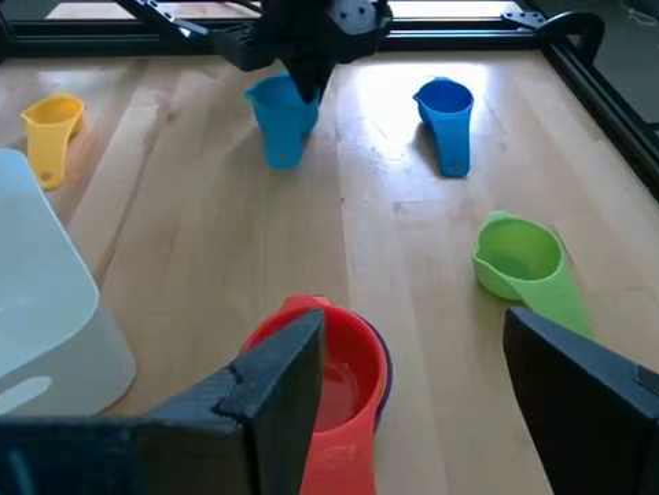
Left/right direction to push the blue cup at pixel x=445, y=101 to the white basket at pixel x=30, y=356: left.
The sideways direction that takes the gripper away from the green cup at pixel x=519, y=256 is left.
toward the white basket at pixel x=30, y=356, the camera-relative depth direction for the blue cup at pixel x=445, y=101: closer
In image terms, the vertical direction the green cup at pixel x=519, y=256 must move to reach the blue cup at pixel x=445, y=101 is up.
